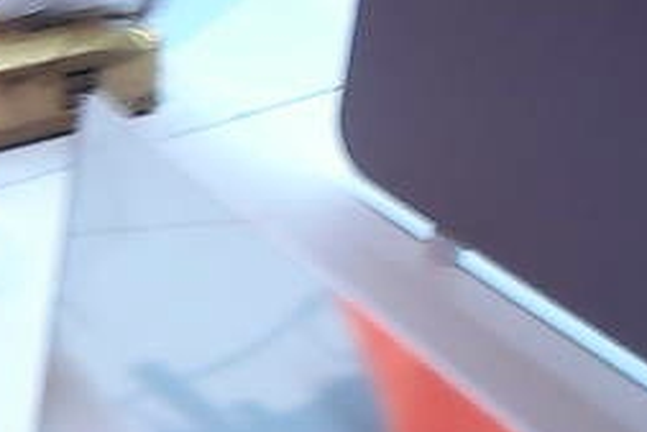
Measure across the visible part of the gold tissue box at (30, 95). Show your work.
Real span ≈ 8.0 cm
Endpoints: (25, 142), (40, 20)
Apparent span = √((40 - 25)² + (142 - 20)²) = 123 px
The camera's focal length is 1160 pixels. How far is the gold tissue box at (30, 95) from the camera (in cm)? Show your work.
Distance = focal length × real span / apparent span = 1160 × 8.0 / 123 = 75.4 cm
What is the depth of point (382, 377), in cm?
24.4
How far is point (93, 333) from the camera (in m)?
0.328
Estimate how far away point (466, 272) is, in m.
0.701
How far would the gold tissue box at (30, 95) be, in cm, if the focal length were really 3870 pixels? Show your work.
Distance = focal length × real span / apparent span = 3870 × 8.0 / 123 = 251.7 cm
